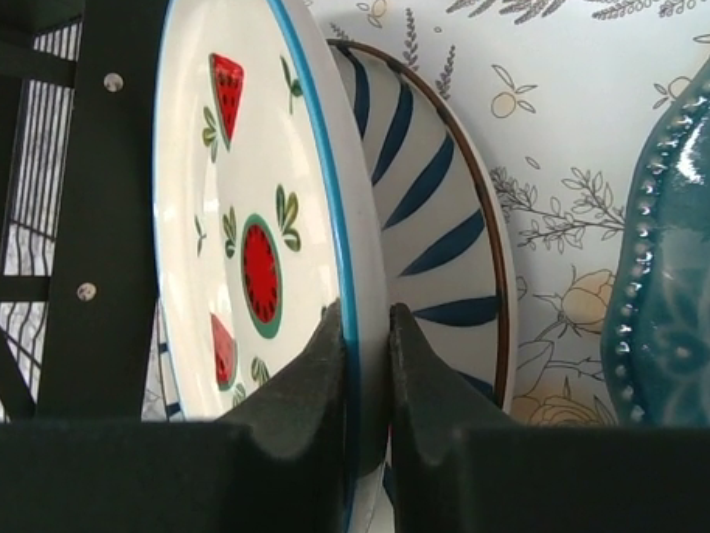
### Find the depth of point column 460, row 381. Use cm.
The camera is 9.5 centimetres from point column 460, row 381.

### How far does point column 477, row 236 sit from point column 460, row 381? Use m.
Around 0.084 metres.

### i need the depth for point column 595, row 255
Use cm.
The depth is 15.9 centimetres.

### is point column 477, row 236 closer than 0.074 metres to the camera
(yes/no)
No

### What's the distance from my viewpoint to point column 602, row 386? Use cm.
I'd say 15.7 centimetres.

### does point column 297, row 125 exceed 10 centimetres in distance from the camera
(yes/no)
Yes

